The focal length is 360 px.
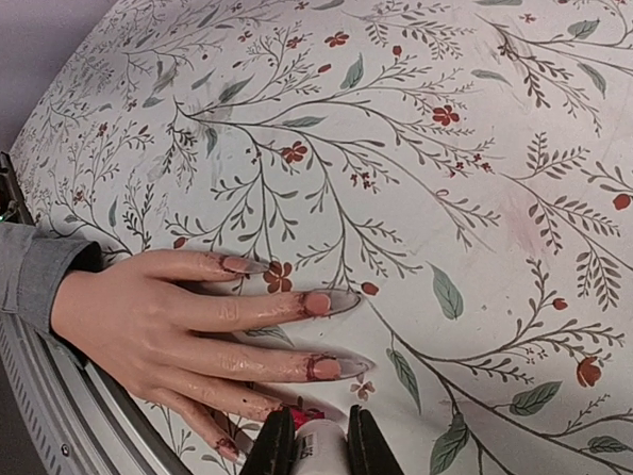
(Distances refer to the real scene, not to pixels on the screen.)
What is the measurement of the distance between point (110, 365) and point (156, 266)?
67 mm

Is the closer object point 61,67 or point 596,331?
point 596,331

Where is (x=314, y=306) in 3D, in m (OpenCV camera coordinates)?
(-0.001, 0.030, 0.156)

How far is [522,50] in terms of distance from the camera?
0.172m

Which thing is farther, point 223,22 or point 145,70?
point 145,70

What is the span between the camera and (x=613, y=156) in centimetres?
13.5

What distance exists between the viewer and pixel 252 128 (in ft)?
0.750

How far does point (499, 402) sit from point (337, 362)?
2.81 inches

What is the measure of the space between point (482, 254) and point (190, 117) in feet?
0.745

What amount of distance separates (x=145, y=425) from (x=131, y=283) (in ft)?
0.295

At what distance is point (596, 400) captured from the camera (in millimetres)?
108

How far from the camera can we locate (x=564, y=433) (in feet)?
0.359

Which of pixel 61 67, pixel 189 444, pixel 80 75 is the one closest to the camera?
pixel 189 444

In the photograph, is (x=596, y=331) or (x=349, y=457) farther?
(x=596, y=331)

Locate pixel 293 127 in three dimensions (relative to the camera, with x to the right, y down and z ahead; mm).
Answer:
(-14, -67, 215)

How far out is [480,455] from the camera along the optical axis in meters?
0.121

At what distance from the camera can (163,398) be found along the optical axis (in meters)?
0.169

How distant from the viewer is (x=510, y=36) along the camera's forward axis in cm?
17.8

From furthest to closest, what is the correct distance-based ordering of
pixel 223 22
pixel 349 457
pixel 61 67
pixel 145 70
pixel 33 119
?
pixel 61 67, pixel 33 119, pixel 145 70, pixel 223 22, pixel 349 457

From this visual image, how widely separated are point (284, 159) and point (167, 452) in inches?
7.37

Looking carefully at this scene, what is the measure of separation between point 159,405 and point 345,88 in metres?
0.222

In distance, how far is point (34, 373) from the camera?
0.245 metres

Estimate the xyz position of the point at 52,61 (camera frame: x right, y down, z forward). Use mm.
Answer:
(-503, -337, 509)
